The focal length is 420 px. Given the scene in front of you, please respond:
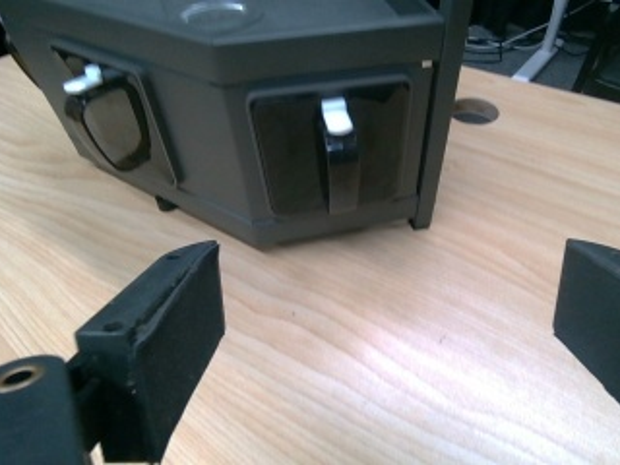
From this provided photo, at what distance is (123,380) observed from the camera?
64 millimetres

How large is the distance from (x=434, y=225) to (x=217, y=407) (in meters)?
0.18

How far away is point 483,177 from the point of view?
1.084 feet

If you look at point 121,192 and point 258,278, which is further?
point 121,192

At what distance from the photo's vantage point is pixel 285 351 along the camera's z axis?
24.4cm

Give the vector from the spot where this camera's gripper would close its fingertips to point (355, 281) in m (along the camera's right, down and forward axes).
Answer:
(0.011, 0.026, 0.161)

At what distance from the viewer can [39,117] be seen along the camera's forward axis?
1.477ft

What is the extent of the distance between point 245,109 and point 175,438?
0.17m

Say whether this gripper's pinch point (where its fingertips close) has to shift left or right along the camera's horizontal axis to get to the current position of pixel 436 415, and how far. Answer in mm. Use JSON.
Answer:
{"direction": "right", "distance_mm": 46}

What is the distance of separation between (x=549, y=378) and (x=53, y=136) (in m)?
0.46

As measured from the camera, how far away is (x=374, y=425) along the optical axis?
8.30 inches

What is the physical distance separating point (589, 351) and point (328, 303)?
188 mm

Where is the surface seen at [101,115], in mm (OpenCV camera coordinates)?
(-122, -69, 260)

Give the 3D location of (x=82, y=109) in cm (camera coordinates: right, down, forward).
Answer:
(-13.0, -7.1, 25.3)

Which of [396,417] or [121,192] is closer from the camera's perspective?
[396,417]

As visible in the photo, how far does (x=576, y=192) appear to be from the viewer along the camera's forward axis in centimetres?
30.8

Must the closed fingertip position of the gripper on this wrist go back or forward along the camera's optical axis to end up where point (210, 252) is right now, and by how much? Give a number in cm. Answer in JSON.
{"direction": "back", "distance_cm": 2.0}

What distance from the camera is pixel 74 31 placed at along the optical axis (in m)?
0.25

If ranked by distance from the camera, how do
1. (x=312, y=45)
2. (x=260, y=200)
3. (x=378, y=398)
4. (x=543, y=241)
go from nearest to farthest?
(x=312, y=45)
(x=378, y=398)
(x=260, y=200)
(x=543, y=241)

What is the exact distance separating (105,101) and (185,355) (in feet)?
0.73

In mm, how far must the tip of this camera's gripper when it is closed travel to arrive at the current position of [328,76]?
128

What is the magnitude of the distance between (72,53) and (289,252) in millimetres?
177

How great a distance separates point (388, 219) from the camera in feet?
0.94

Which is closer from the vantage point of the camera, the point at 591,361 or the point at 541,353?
the point at 591,361

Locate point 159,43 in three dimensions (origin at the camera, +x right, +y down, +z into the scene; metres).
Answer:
(-0.073, -0.092, 0.212)

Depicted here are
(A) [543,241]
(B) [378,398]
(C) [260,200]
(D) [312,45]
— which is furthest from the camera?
(A) [543,241]

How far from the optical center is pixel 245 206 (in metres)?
0.26
